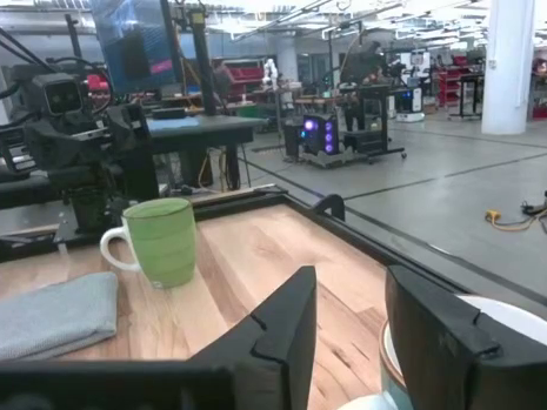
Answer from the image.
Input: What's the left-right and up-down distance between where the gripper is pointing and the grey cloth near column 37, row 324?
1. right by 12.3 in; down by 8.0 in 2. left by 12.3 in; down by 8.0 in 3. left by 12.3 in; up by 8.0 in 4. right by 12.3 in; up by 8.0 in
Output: 2
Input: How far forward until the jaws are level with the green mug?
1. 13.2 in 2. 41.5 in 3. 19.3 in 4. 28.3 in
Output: 1
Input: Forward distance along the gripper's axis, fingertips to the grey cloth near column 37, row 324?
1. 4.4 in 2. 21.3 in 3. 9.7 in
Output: 3
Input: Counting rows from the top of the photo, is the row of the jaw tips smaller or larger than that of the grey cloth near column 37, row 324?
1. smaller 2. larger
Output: 1
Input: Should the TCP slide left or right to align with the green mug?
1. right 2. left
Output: 2
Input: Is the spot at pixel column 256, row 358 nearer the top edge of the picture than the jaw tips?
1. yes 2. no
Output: 2
